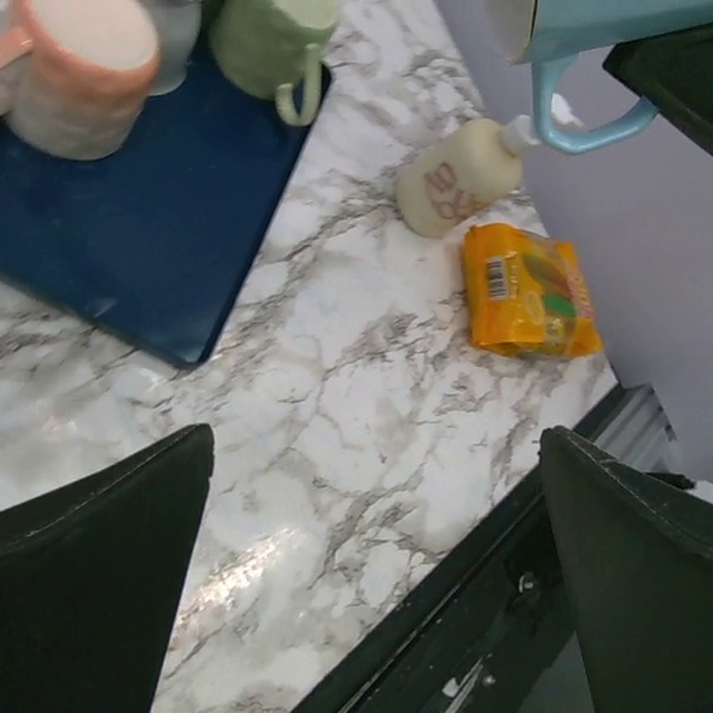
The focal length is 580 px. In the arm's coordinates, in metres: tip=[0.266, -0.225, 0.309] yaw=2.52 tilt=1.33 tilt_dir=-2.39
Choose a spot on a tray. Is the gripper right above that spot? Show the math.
Tray: pixel (138, 241)
Where the gripper would land: (99, 531)
Gap right in the picture ≈ -0.011 m (as if seen from straight overhead; perspective puts the point's pixel right of the landing spot)
Gap up in the picture ≈ 0.205 m
Picture right, in the arm's axes = (cos(yaw), sin(yaw)) = (cos(2.52), sin(2.52)) = (-0.813, 0.582)
Picture up, in the arm's axes = (-sin(yaw), cos(yaw)) = (-0.582, -0.813)
Move = gap right × picture right + gap up × picture up = -0.011 × (-0.813, 0.582) + 0.205 × (-0.582, -0.813) = (-0.110, -0.173) m
Target = tip + move = (0.266, -0.225) + (-0.110, -0.173) = (0.156, -0.398) m
Length of the move = √((-0.110)² + (-0.173)²) = 0.205 m
Lined up (within 0.02 m)? 0.205 ≥ 0.02, so no
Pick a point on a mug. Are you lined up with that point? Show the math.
Mug: pixel (76, 92)
Where the gripper would land: (99, 531)
Gap right in the picture ≈ -0.076 m
Gap up in the picture ≈ 0.249 m
Picture right, in the arm's axes = (cos(yaw), sin(yaw)) = (cos(2.52), sin(2.52)) = (-0.813, 0.582)
Picture up, in the arm's axes = (-sin(yaw), cos(yaw)) = (-0.582, -0.813)
Move = gap right × picture right + gap up × picture up = -0.076 × (-0.813, 0.582) + 0.249 × (-0.582, -0.813) = (-0.083, -0.247) m
Target = tip + move = (0.266, -0.225) + (-0.083, -0.247) = (0.183, -0.472) m
Length of the move = √((-0.083)² + (-0.247)²) = 0.261 m
Lined up (within 0.02 m)? 0.261 ≥ 0.02, so no
